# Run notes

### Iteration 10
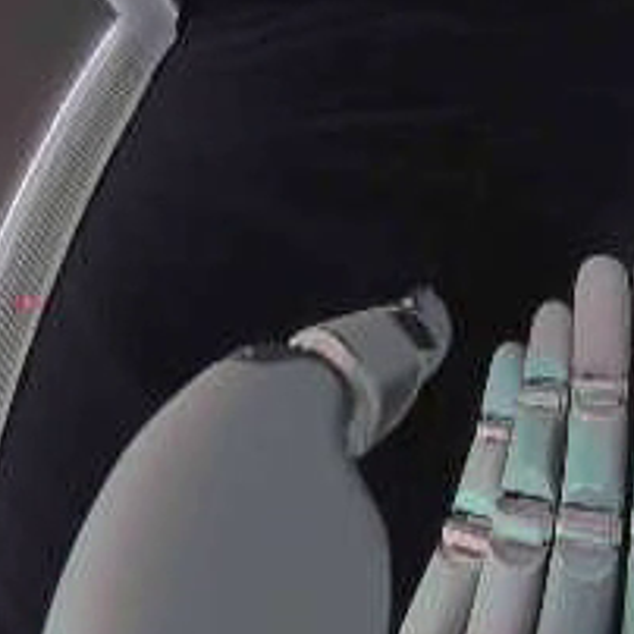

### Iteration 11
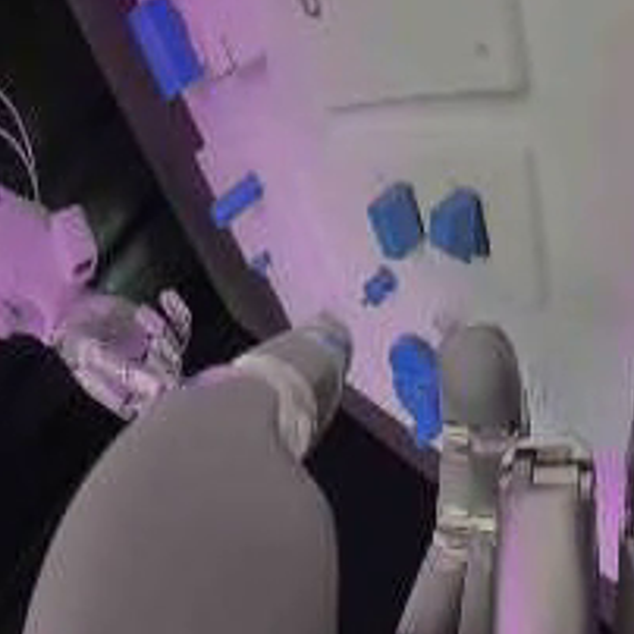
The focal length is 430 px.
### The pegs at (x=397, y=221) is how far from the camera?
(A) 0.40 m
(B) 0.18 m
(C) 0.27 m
(B) 0.18 m

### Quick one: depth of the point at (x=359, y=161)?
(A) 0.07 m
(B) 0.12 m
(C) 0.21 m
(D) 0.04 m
(C) 0.21 m

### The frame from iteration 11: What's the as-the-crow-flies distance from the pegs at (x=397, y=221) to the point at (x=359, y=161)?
0.04 m

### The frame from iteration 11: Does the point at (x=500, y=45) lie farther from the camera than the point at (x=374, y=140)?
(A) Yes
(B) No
(B) No

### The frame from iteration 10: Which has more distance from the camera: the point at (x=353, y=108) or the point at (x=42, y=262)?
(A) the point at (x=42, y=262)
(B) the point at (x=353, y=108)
(A) the point at (x=42, y=262)

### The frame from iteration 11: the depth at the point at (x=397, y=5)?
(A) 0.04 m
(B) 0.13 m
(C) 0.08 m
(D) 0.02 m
(B) 0.13 m

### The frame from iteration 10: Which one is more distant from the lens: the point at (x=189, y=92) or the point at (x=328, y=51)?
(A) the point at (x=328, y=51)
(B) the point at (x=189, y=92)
(B) the point at (x=189, y=92)

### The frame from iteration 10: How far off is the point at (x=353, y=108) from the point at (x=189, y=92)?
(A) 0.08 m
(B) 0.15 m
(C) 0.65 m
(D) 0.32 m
(C) 0.65 m

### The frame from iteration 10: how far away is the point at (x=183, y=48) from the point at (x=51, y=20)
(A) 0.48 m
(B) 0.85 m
(A) 0.48 m

